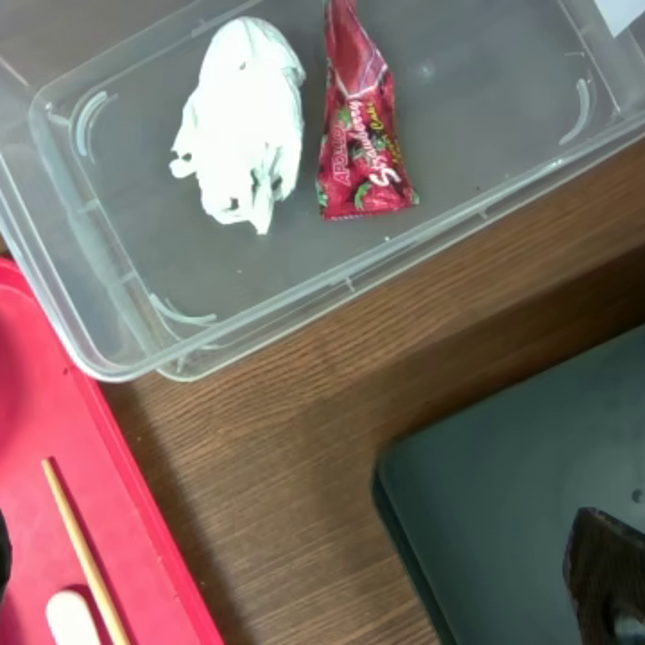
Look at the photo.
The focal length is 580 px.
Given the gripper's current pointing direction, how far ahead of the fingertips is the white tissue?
9.7 in
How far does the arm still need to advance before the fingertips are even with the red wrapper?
9.5 in
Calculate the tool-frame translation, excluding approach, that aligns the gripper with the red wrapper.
right: 1.6 in, then up: 0.3 in
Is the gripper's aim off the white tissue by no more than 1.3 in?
nope
